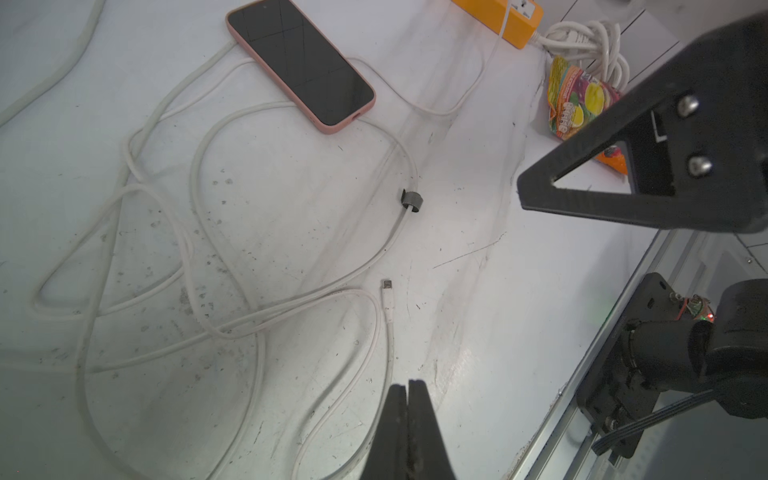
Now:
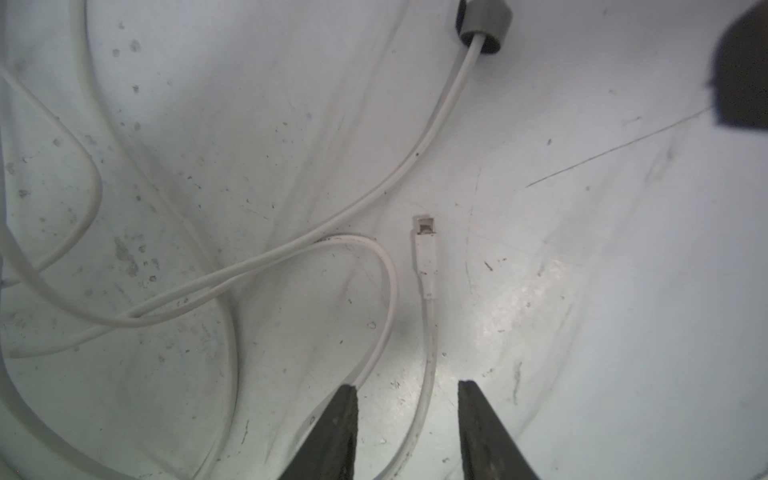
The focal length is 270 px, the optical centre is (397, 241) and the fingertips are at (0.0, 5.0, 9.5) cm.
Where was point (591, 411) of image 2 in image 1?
[472, 386]
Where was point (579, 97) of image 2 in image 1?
[450, 232]
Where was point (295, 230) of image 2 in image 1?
[314, 285]
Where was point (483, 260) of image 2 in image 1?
[415, 303]
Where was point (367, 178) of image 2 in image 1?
[358, 260]
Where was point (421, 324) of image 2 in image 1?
[385, 339]
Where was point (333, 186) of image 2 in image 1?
[340, 263]
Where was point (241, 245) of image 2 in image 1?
[277, 294]
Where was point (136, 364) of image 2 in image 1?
[173, 384]
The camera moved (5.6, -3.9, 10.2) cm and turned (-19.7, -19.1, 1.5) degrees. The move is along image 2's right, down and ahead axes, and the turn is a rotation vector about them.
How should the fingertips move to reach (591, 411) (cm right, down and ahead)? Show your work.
Match in image 1: (472, 386)
Lens distortion: small
With the camera's turn undone = (472, 386) rotated by (19.7, 19.1, -1.5) degrees = (570, 291)
Disparity in y = 291 − 411 = -120 px
Pixels from centre = 291 − 241 = 50 px
Depth = (focal length × move down − pixels from centre × move ahead) / disparity = (270 × (-3.9) − 50 × 10.2) / (-120) = (-1053 − 510) / (-120) = -1563 / (-120) = 13.0 cm
Right of the camera ≈ 9.3 cm
Down from the camera ≈ 7.7 cm
From the fingertips = (right, down, depth) − fingertips = (9.3, 7.7, 13.0) − (0.0, 5.0, 9.5) = (9.3, 2.7, 3.5) cm
Between the fingers? no
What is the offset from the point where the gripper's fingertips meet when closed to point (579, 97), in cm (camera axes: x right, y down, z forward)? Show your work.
Match in image 1: (450, 232)
Lens distortion: small, but non-square pixels can throw off triangulation
Estimated depth ≈ 11.2 cm
Right of the camera ≈ 7.5 cm
Down from the camera ≈ -5.6 cm
From the fingertips = (right, down, depth) − fingertips = (7.5, -5.6, 11.2) − (0.0, 5.0, 9.5) = (7.5, -10.6, 1.7) cm
Between the fingers? no
